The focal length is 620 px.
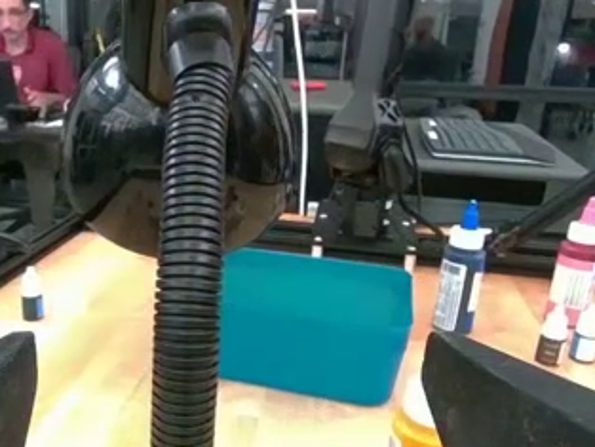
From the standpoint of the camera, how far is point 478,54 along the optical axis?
11.078 feet

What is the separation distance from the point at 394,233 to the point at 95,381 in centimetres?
46.6

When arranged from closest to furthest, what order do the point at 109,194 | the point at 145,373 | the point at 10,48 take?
1. the point at 109,194
2. the point at 145,373
3. the point at 10,48

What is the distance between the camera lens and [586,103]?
3351 millimetres

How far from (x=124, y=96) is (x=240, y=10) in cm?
6.6

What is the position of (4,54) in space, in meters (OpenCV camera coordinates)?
(-1.188, -0.695, 2.369)

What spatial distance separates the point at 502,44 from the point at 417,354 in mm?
3149

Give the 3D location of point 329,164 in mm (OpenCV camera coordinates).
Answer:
(35, -70, 765)

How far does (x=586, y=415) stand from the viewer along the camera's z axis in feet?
0.263

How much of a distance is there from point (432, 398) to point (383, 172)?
641 millimetres

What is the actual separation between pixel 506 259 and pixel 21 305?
1.779 feet

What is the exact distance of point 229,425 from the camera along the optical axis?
408mm

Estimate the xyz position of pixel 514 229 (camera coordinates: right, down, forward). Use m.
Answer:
(0.239, 0.008, 0.754)

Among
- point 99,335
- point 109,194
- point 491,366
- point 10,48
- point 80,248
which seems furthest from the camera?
point 10,48

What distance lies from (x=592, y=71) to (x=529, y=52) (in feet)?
1.046

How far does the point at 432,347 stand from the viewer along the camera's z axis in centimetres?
11.1

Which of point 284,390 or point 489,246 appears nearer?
point 284,390

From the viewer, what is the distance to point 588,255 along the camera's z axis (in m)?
0.557

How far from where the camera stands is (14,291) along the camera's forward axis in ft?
1.863

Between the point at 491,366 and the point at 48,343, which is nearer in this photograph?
the point at 491,366

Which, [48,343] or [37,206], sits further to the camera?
[37,206]

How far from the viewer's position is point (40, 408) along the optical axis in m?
0.396

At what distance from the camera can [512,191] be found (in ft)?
3.586
